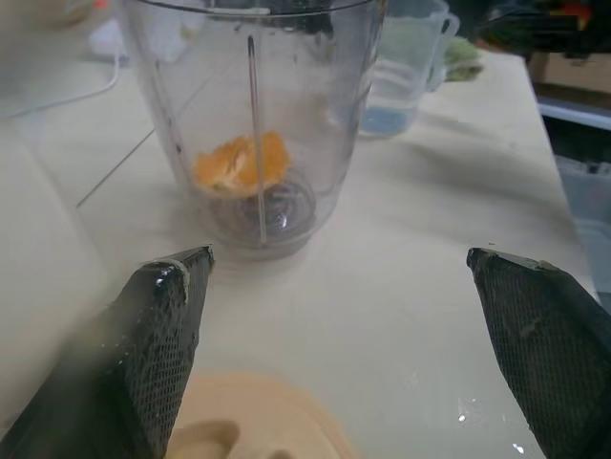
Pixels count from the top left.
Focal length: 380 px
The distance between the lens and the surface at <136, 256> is 0.251 meters.
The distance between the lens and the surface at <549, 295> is 0.068 meters.
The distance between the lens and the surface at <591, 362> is 0.058 meters.
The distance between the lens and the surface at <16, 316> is 0.139 meters.
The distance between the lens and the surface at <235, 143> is 0.169 meters.
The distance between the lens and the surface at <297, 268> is 0.252 meters.
